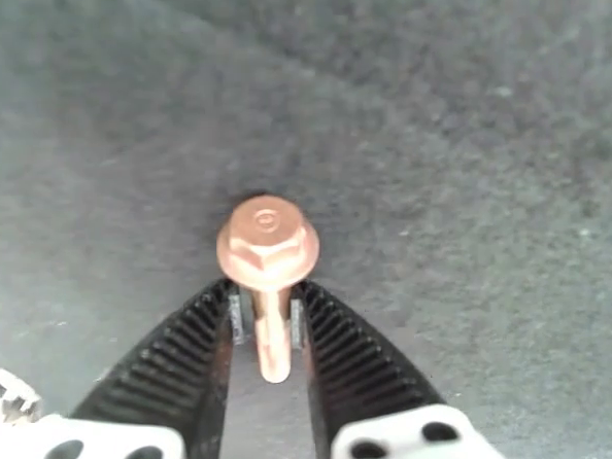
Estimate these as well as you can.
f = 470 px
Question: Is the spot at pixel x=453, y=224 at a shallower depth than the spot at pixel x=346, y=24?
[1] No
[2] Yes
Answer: 1

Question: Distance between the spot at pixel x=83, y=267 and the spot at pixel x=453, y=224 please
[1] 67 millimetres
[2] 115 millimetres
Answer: 2

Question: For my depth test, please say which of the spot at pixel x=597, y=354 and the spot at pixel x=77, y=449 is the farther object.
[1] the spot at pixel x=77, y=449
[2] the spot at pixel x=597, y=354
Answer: 2

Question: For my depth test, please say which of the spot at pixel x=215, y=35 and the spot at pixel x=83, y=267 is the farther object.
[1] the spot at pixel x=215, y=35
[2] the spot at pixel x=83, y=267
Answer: 2

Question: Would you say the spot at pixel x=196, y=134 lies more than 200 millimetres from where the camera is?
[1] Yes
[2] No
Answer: 2

